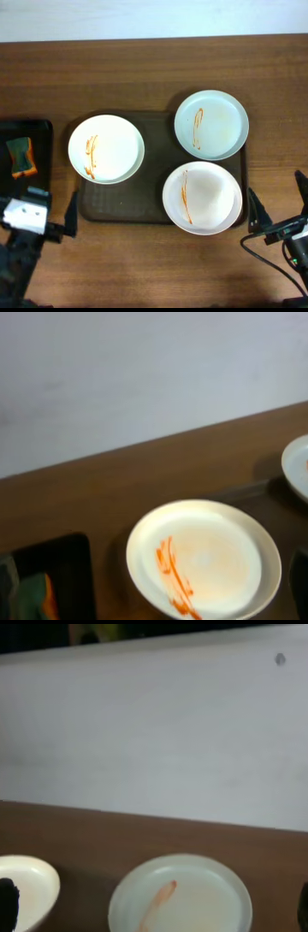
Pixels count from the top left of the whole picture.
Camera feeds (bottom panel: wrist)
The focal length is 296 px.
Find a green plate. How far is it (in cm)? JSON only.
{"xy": [180, 902], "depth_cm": 42.4}
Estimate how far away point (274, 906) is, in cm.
41.4
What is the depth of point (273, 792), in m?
0.595
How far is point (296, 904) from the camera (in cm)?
41.8
